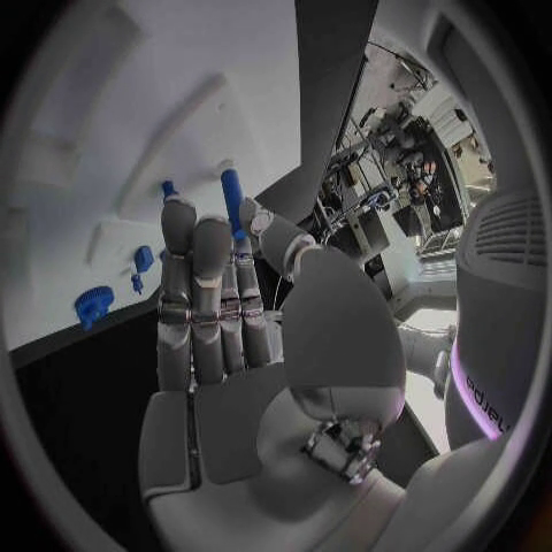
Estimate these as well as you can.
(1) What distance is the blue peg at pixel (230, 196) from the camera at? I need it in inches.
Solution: 4.7 inches
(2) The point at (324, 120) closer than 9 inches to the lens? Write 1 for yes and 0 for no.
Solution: 1
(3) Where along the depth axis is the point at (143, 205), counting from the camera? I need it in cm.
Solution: 9.6 centimetres
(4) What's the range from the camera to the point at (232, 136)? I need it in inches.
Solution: 4.0 inches
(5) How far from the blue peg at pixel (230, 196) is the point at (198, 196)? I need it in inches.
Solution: 1.7 inches
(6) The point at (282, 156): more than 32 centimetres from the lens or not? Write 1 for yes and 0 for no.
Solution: 0
